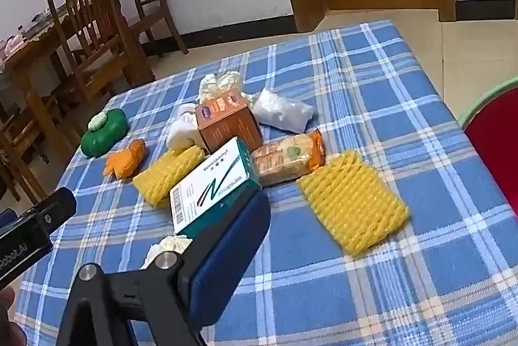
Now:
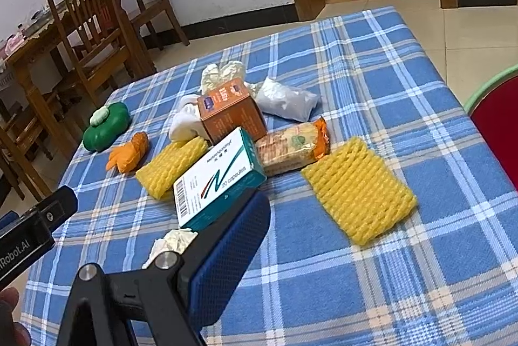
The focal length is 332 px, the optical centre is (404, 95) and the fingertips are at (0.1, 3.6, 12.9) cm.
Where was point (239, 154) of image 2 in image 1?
[235, 164]
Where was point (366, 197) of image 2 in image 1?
[359, 208]
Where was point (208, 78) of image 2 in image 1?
[206, 87]
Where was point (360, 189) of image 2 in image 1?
[354, 200]
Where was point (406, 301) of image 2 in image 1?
[397, 311]
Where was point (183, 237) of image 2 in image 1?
[179, 243]
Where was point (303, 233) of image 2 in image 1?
[297, 243]
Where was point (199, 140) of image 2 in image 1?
[196, 148]
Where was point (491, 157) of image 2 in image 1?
[484, 171]
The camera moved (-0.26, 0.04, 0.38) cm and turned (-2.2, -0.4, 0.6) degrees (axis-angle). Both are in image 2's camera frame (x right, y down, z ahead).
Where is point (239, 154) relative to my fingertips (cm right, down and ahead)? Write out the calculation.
In image 1: (235, 164)
Lens distortion: too large to triangulate
Depth by eye ≈ 22.7 cm
Right of the camera ≈ -12.6 cm
Down from the camera ≈ 4.5 cm
From the fingertips = (right, down, depth) - fingertips = (-12.6, 4.5, 22.7) - (0.1, 3.6, 12.9) = (-12.7, 0.9, 9.8) cm
Would closing now pinch that exact spot? no
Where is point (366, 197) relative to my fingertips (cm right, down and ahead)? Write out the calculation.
In image 1: (359, 208)
Lens distortion: small
With the camera's turn undone = (359, 208) rotated by (2.2, 0.4, -0.6) degrees = (363, 194)
Shift in x = 363 - 366 = -3 px, too small to triangulate
Depth by eye ≈ 21.8 cm
Right of the camera ≈ -2.6 cm
Down from the camera ≈ 6.9 cm
From the fingertips = (right, down, depth) - fingertips = (-2.6, 6.9, 21.8) - (0.1, 3.6, 12.9) = (-2.7, 3.3, 8.9) cm
Would closing now pinch that exact spot? no
